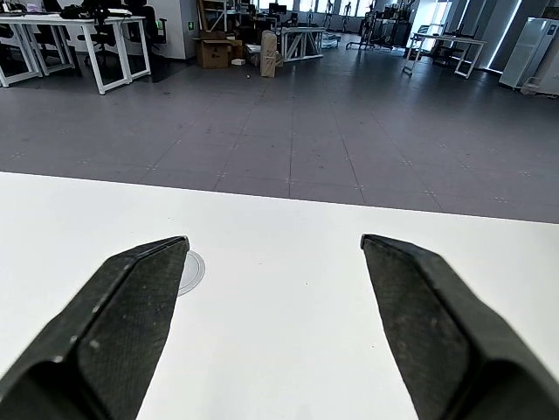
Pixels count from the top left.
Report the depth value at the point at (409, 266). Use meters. 0.070 m
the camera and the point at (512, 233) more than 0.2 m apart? Yep
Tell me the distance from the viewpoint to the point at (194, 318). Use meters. 0.208 m
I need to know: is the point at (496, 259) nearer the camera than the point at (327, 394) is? Nope
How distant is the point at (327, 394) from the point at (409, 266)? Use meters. 0.144 m
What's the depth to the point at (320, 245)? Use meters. 0.281 m
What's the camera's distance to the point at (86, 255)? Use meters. 0.250 m
